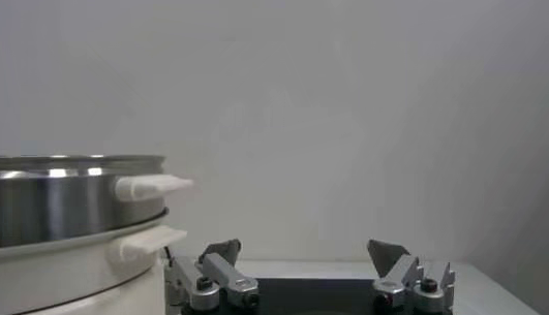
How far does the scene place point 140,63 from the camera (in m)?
0.73

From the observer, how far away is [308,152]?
699mm

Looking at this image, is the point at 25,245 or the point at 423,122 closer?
the point at 25,245

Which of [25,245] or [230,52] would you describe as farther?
[230,52]

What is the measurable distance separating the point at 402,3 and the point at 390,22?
4.3 cm

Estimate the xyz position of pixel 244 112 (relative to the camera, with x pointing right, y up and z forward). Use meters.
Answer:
(-0.061, 0.094, 0.711)

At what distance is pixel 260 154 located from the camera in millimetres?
710

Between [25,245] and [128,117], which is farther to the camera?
[128,117]

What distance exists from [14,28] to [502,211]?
3.631ft

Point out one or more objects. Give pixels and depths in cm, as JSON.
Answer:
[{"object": "steamer", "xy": [49, 198], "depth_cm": 29.0}]

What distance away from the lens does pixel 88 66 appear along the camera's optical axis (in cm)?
75.0

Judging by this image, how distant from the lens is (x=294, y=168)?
0.70m

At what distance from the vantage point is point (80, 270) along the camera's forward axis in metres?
0.31

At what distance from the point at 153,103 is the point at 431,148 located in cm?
58.8

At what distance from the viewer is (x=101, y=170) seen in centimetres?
32.5

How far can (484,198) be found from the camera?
0.67 metres

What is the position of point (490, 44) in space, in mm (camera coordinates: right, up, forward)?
(429, 224, 655)

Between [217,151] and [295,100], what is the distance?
19.4 cm
